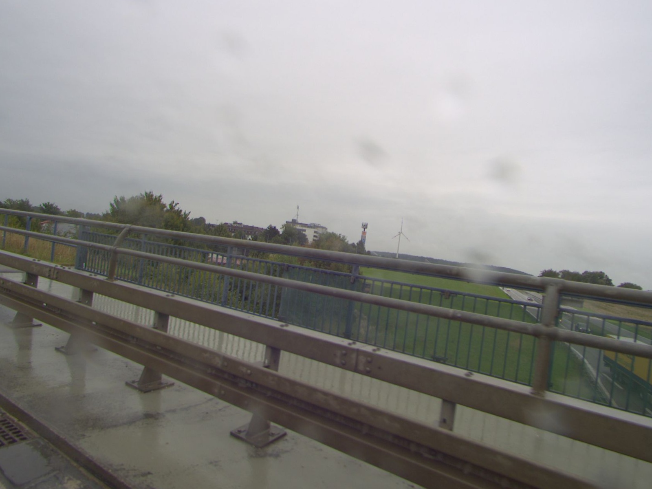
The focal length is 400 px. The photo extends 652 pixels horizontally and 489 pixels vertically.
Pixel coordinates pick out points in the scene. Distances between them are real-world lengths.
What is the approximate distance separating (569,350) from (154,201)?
5349 cm

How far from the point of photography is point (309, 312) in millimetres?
5956

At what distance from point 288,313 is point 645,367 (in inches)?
169

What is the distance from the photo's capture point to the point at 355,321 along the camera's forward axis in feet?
18.0

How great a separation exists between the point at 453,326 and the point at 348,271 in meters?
45.3

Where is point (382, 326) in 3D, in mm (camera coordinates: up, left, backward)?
(-1055, -761, -5326)

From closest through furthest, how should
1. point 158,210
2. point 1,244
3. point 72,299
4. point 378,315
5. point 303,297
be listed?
point 378,315 < point 303,297 < point 72,299 < point 1,244 < point 158,210

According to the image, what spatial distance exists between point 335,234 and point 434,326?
50012 mm

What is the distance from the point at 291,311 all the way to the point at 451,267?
156 inches

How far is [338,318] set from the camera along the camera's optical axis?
5646 mm

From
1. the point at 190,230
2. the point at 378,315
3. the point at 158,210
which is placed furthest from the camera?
the point at 158,210

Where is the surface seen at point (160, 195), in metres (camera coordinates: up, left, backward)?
(6.07, 21.30, -52.34)

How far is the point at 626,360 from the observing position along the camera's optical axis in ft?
12.6

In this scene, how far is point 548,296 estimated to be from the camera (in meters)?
69.5

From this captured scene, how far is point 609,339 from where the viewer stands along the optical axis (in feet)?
6.22

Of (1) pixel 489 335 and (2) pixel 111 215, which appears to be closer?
(1) pixel 489 335

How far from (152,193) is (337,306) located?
5175cm

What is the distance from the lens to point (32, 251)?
12699 mm

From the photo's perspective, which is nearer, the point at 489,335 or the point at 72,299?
the point at 489,335

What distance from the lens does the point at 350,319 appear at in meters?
5.53

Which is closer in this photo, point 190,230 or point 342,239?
point 190,230

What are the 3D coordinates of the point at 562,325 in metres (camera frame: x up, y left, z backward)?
(-0.41, -1.23, -2.07)

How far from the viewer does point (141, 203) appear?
163 feet
